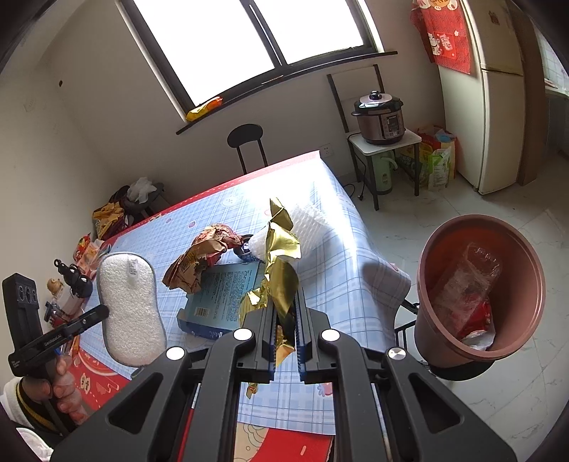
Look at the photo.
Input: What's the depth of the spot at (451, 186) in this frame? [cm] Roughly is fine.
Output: around 120 cm
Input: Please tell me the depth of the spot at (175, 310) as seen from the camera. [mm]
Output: around 398 mm
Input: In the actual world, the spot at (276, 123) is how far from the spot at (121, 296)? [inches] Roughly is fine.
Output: around 54 in
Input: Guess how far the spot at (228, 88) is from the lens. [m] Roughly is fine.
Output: around 1.20 m
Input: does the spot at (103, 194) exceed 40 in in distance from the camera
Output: yes
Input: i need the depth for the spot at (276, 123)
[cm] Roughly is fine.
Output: around 130 cm
